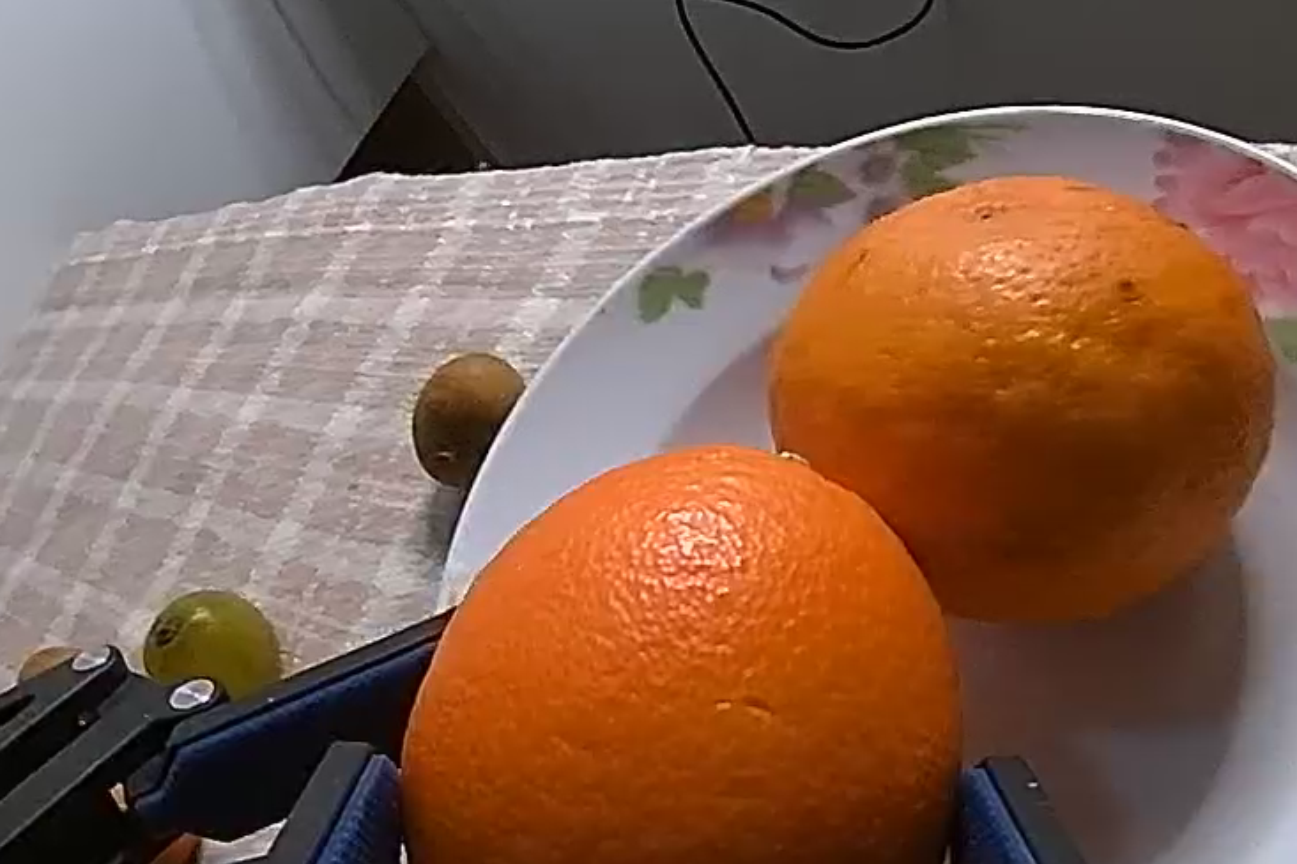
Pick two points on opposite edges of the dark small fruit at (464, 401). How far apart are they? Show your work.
Physical size: about 3.0 cm
Opposite edges: (426, 471), (491, 355)
Apparent size = sqrt((491 - 426)^2 + (471 - 355)^2) = 133 px
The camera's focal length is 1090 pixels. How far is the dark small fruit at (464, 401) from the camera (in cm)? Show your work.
Depth = focal length * physical size / apparent size = 1090 * 3.0 / 133 = 24.6 cm
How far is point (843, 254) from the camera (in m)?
0.154
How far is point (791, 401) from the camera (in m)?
0.148
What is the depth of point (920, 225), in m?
0.145
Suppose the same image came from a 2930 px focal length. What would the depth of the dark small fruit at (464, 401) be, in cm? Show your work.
Depth = focal length * physical size / apparent size = 2930 * 3.0 / 133 = 66.1 cm
